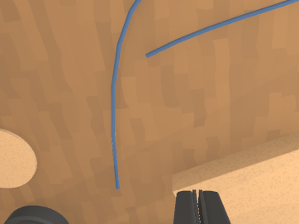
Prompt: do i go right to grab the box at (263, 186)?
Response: yep

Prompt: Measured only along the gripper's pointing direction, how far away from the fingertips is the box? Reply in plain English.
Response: About 148 millimetres.

